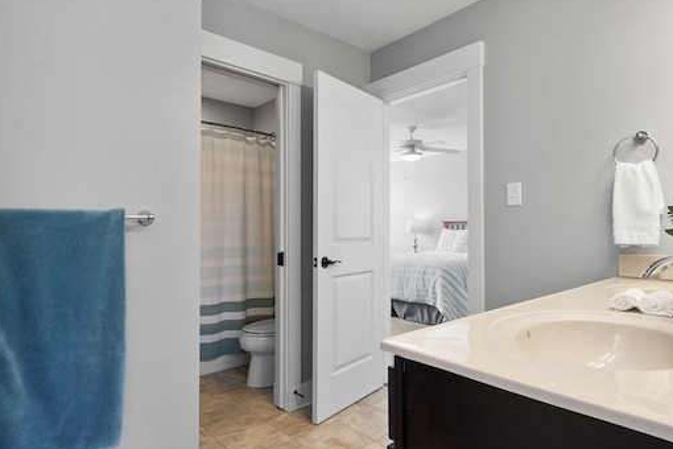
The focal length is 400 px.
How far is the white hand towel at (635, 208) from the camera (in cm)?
163.3
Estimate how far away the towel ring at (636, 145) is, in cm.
167.1
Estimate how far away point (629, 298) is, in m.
1.069
